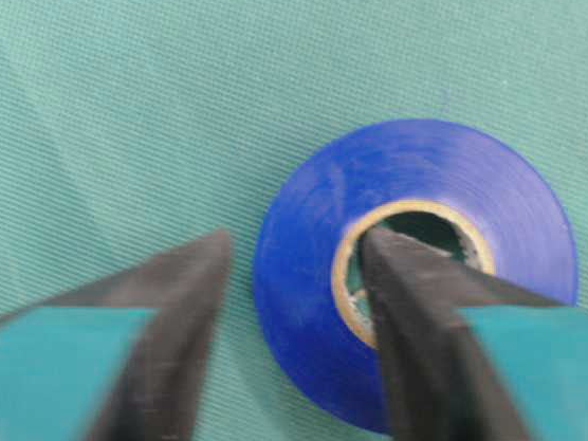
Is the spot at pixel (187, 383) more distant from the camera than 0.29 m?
No.

